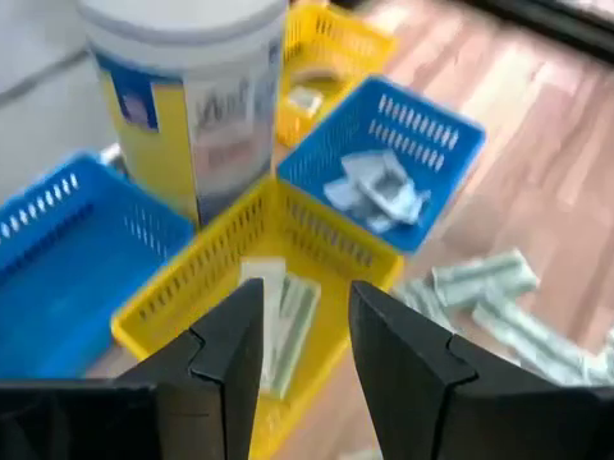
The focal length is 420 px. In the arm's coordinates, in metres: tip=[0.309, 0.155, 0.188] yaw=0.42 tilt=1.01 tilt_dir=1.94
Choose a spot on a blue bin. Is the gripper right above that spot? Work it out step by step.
Blue bin: pixel (22, 276)
Spot straight below the gripper: (272, 426)
Gap right in the image ≈ -0.179 m
Gap up in the image ≈ 0.109 m
Image right, in the arm's axes = (cos(yaw), sin(yaw)) = (cos(0.42), sin(0.42)) = (0.913, 0.408)
Image up, in the arm's axes = (-sin(yaw), cos(yaw)) = (-0.408, 0.913)
Move = gap right × image right + gap up × image up = -0.179 × (0.913, 0.408) + 0.109 × (-0.408, 0.913) = (-0.208, 0.026) m
Target = tip + move = (0.309, 0.155) + (-0.208, 0.026) = (0.101, 0.181) m
Distance to move = √((-0.208)² + 0.026²) = 0.210 m
Lined up (within 0.02 m)? 0.210 ≥ 0.02, so no
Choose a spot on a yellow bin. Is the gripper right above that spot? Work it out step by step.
Yellow bin: pixel (219, 267)
Spot straight below the gripper: (272, 426)
Gap right in the image ≈ -0.036 m
Gap up in the image ≈ 0.113 m
Image right, in the arm's axes = (cos(yaw), sin(yaw)) = (cos(0.42), sin(0.42)) = (0.913, 0.408)
Image up, in the arm's axes = (-sin(yaw), cos(yaw)) = (-0.408, 0.913)
Move = gap right × image right + gap up × image up = -0.036 × (0.913, 0.408) + 0.113 × (-0.408, 0.913) = (-0.079, 0.088) m
Target = tip + move = (0.309, 0.155) + (-0.079, 0.088) = (0.230, 0.243) m
Distance to move = √((-0.079)² + 0.088²) = 0.118 m
Lined up (within 0.02 m)? 0.118 ≥ 0.02, so no
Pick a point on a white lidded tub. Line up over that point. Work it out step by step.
White lidded tub: pixel (186, 88)
Spot straight below the gripper: (272, 426)
Gap right in the image ≈ -0.050 m
Gap up in the image ≈ 0.124 m
Image right, in the arm's axes = (cos(yaw), sin(yaw)) = (cos(0.42), sin(0.42)) = (0.913, 0.408)
Image up, in the arm's axes = (-sin(yaw), cos(yaw)) = (-0.408, 0.913)
Move = gap right × image right + gap up × image up = -0.050 × (0.913, 0.408) + 0.124 × (-0.408, 0.913) = (-0.096, 0.093) m
Target = tip + move = (0.309, 0.155) + (-0.096, 0.093) = (0.213, 0.248) m
Distance to move = √((-0.096)² + 0.093²) = 0.134 m
Lined up to begin with (within 0.02 m)? 0.134 ≥ 0.02, so no
